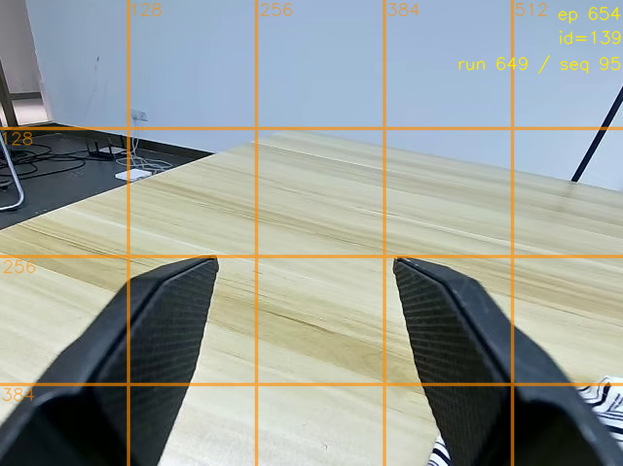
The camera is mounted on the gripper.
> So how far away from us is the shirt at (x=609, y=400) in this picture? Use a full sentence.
Relative to the camera, the shirt at (x=609, y=400) sits at a depth of 18.6 cm.
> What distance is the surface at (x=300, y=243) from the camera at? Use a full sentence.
The camera is separated from the surface at (x=300, y=243) by 32.1 cm.
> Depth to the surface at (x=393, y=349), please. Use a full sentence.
The surface at (x=393, y=349) lies at roughly 21.2 cm from the camera.
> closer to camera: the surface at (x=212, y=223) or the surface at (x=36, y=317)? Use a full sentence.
Looking at the surface at (x=212, y=223) and the surface at (x=36, y=317), what sits nearer the lens is the surface at (x=36, y=317).
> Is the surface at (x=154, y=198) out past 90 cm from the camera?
No.
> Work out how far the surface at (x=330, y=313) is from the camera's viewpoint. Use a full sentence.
The photo places the surface at (x=330, y=313) at a depth of 23.4 cm.
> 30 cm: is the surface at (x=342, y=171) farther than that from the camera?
Yes.
